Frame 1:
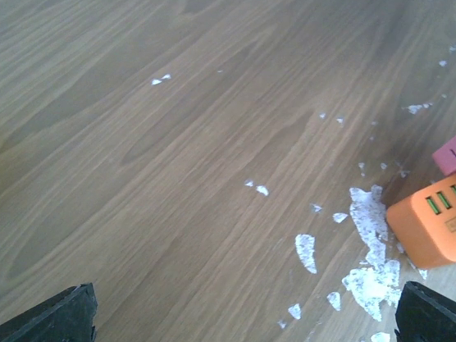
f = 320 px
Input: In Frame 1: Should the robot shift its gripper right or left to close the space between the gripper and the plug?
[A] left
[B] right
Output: B
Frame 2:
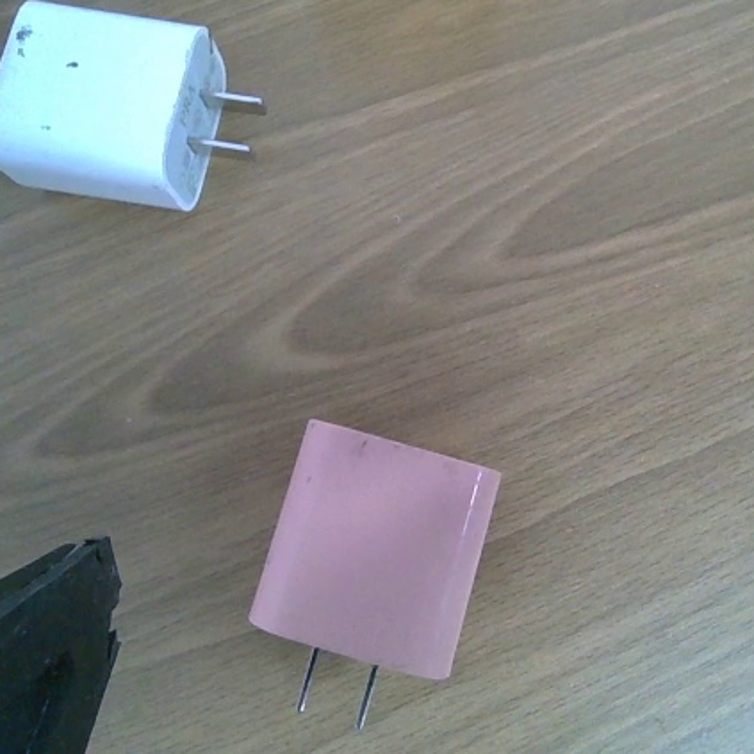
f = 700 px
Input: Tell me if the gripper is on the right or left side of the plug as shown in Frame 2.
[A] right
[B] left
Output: A
